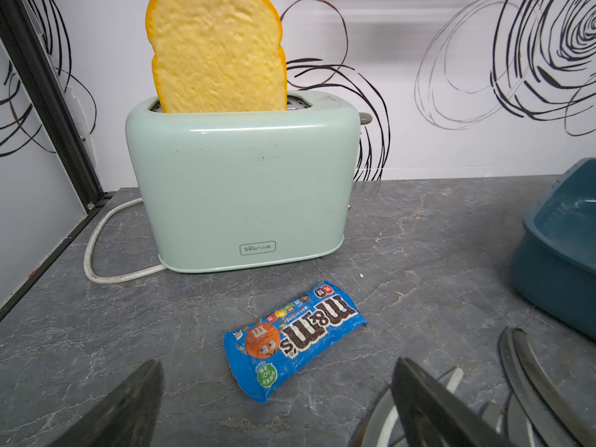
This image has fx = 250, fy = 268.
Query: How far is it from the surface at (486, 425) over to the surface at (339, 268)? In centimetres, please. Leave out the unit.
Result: 24.3
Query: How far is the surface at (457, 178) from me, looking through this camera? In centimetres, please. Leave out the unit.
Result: 52.7
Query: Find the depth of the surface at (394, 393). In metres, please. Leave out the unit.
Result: 0.097
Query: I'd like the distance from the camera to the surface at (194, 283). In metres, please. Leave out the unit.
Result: 0.272
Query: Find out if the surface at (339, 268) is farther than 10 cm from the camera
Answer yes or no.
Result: Yes
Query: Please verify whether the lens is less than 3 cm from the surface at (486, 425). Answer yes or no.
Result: No
